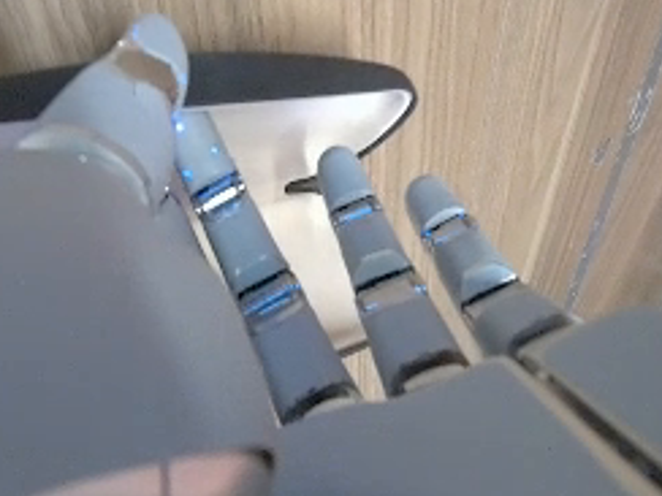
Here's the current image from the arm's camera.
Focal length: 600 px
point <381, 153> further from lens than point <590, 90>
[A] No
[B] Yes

[A]

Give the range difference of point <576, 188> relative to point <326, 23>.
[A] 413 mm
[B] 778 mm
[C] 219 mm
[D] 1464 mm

[C]

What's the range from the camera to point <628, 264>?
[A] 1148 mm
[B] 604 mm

[B]

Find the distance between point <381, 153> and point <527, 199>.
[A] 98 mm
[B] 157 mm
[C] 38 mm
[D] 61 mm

[B]

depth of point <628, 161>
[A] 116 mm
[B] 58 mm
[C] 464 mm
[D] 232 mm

[C]

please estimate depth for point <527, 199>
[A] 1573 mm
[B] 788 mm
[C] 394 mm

[C]

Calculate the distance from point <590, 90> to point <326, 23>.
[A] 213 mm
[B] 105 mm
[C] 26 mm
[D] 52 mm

[A]

